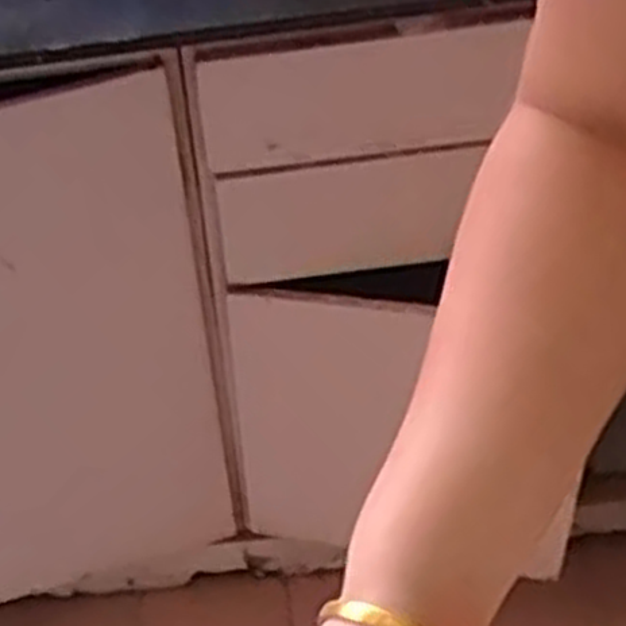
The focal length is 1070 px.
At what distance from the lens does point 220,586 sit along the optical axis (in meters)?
1.376

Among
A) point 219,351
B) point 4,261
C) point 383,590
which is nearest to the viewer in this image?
point 383,590

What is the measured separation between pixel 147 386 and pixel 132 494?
15.1 centimetres

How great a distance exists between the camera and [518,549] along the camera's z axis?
1.262 ft

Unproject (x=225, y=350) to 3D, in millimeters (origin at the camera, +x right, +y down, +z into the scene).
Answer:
(-94, 41, 1139)

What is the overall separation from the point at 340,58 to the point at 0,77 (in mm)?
302

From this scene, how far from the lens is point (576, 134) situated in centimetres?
39.9

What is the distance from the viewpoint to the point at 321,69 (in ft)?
3.255

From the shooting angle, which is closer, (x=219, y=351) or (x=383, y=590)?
(x=383, y=590)

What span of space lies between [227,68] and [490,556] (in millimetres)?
670

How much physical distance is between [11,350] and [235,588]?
0.490 metres

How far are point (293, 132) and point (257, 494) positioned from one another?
1.618 ft

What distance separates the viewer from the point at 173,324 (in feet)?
3.876

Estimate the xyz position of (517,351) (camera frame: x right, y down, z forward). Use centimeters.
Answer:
(7.1, 1.4, 38.9)

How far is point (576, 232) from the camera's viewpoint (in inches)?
15.45

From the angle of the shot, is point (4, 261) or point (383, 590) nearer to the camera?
point (383, 590)

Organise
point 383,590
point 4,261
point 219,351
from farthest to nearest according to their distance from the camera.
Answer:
1. point 219,351
2. point 4,261
3. point 383,590

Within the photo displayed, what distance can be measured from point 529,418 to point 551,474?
22mm

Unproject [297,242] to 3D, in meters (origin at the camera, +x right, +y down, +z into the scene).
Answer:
(-0.017, -0.068, 1.063)

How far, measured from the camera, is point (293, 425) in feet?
4.017

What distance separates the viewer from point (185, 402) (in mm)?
1245

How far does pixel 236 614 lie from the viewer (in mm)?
1358
